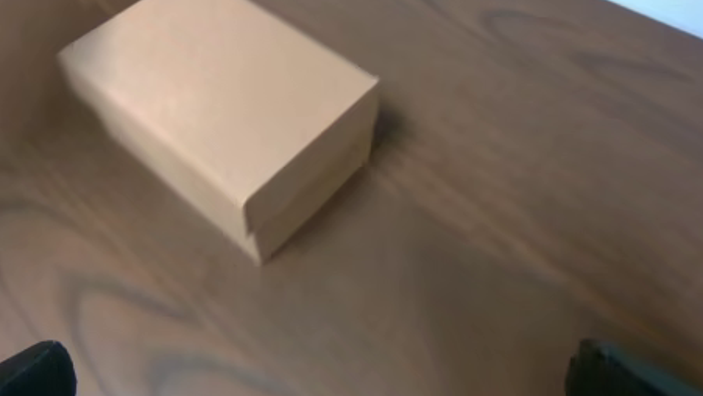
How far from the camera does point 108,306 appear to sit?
1.197ft

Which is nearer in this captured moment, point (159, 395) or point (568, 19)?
point (159, 395)

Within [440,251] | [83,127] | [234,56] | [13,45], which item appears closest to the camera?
[234,56]

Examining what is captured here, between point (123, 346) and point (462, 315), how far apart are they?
246 mm

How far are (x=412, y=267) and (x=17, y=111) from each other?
0.388 metres

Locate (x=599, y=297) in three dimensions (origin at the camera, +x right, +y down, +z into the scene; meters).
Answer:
(0.185, 0.074, 0.391)

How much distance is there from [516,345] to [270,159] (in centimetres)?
21.8

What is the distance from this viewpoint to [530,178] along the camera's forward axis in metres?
0.443

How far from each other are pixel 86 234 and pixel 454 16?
420mm

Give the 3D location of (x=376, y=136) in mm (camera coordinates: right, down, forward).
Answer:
(21, -55, 457)

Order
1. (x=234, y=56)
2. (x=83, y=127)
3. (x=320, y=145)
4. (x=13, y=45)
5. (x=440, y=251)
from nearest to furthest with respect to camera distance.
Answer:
(x=320, y=145), (x=234, y=56), (x=440, y=251), (x=83, y=127), (x=13, y=45)

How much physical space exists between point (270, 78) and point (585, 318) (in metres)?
0.287

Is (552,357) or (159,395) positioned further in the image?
(552,357)

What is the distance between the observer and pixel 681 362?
0.369m

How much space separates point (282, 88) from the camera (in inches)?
13.62

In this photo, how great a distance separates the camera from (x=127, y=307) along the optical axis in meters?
0.365

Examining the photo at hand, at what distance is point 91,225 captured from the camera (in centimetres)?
39.7

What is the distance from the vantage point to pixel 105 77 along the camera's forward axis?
343 millimetres

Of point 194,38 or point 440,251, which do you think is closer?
point 194,38

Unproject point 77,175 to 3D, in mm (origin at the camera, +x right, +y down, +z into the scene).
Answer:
(-238, -20, 420)

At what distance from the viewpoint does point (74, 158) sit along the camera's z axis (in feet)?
1.406

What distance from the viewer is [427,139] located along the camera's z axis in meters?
0.458

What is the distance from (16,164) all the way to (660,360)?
0.534 m
